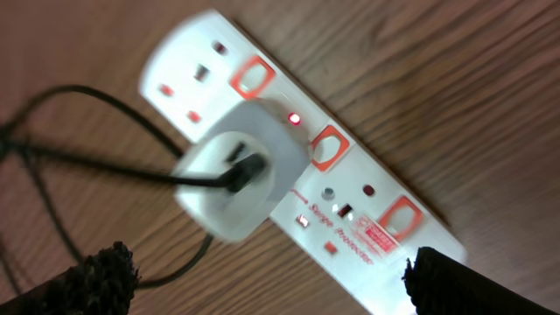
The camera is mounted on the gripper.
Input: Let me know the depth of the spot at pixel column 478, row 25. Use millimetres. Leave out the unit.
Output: 142
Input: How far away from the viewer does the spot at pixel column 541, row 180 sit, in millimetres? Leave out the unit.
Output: 151
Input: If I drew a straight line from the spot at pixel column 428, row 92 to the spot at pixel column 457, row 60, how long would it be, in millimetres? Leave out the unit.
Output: 20
